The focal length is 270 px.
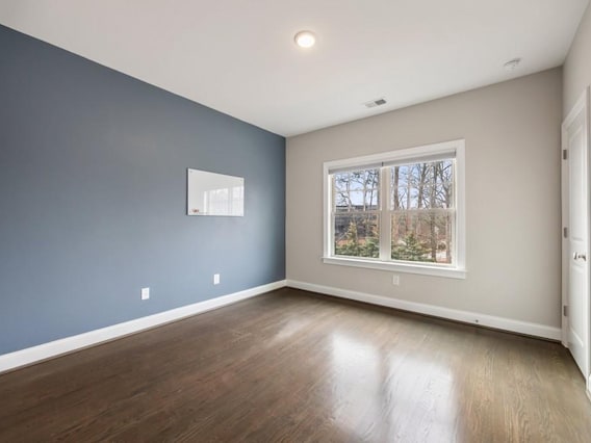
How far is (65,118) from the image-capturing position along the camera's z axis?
252 cm

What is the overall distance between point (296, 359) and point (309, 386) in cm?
41

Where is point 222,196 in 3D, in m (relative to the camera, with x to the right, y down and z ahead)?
(-1.05, -0.37, 3.90)

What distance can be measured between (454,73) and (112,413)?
13.3 feet

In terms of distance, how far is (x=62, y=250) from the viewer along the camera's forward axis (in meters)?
2.49

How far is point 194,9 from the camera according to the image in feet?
6.52

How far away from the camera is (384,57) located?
2.53 m

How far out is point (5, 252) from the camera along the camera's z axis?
7.25ft

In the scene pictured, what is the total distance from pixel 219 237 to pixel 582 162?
152 inches

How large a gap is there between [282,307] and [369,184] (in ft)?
7.30

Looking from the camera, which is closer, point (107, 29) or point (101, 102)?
point (107, 29)

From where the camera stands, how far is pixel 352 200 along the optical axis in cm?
430

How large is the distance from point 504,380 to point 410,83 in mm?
2918

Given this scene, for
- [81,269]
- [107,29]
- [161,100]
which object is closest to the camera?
[107,29]

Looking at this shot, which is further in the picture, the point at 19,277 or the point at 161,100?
the point at 161,100

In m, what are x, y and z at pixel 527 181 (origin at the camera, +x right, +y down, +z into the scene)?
(2.42, -0.42, 2.79)

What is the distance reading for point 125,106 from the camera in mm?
2923

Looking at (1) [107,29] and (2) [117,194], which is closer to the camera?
(1) [107,29]

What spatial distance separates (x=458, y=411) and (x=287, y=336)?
63.3 inches

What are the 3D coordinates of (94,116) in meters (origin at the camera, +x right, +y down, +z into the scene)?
(-1.99, -1.03, 2.69)

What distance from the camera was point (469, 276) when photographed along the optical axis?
3.13 m

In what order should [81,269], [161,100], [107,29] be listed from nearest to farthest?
[107,29] < [81,269] < [161,100]

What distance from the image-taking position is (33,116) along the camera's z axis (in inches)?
92.6
